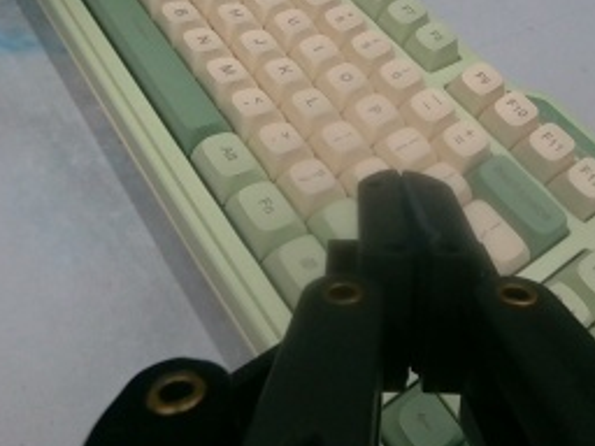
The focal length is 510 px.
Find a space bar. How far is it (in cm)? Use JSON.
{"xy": [194, 121], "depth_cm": 17.0}
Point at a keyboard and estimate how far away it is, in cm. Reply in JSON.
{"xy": [282, 77], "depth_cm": 18.8}
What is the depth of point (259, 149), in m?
0.171
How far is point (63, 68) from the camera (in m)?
0.210
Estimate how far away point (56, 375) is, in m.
0.142
